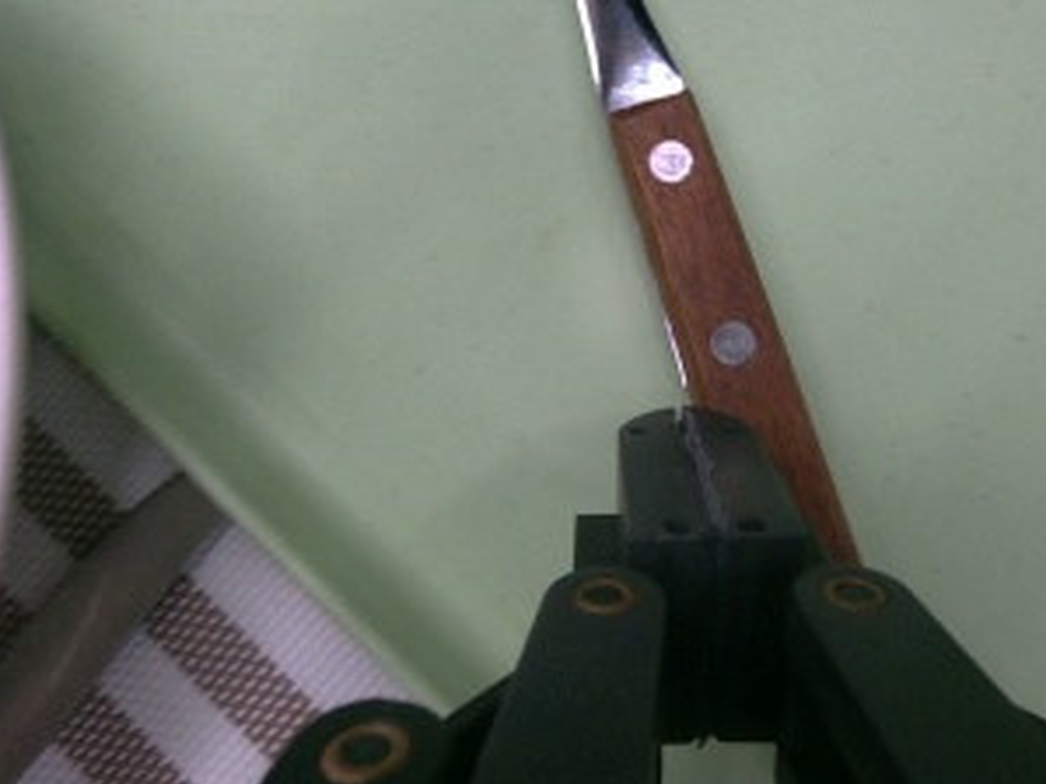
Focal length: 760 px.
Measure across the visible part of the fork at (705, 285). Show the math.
Real span ≈ 1.5 cm
Endpoints: (664, 300), (752, 268)
Span in pixels = sqrt((752 - 664)^2 + (300 - 268)^2) = 94 px
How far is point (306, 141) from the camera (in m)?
0.136
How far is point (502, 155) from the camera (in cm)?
13.4
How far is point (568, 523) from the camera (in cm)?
12.6
